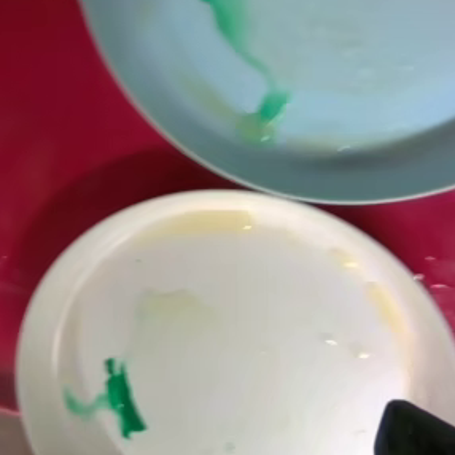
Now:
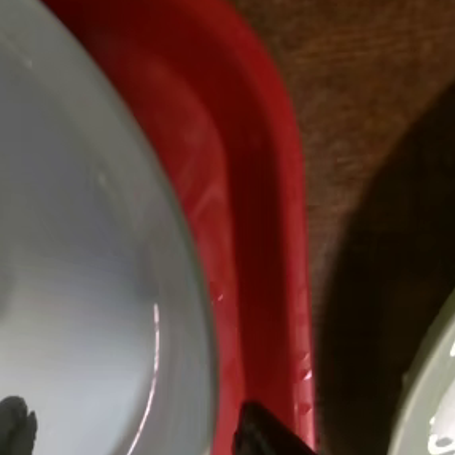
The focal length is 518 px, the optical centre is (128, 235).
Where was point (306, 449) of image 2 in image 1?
on the gripper
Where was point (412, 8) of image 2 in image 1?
out of view
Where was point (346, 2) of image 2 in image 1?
out of view
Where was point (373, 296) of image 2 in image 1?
out of view
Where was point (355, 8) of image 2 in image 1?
out of view
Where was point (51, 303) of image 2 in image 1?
out of view
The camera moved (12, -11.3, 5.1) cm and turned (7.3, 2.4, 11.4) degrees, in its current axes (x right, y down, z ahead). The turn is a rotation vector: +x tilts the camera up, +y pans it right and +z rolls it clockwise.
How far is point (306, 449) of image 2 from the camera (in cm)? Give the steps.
In image 1: it moves with the camera, so can't triangulate
Depth ≈ 7.2 cm
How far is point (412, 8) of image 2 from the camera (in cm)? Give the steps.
In image 1: out of view, so can't triangulate
Depth ≈ 10.3 cm
